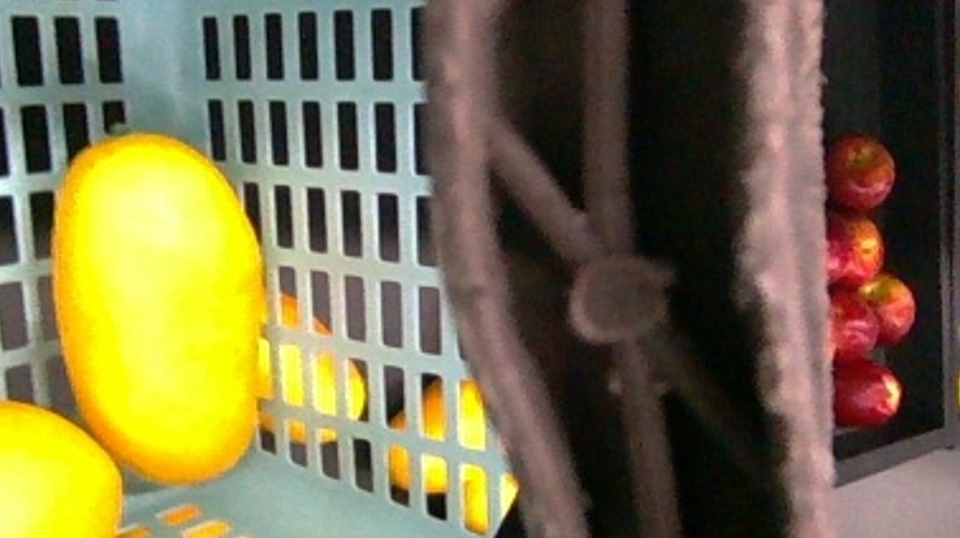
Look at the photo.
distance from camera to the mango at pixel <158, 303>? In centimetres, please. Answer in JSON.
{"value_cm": 28}
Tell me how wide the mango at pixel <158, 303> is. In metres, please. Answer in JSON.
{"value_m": 0.06}
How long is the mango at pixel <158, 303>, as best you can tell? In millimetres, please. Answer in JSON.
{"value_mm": 101}
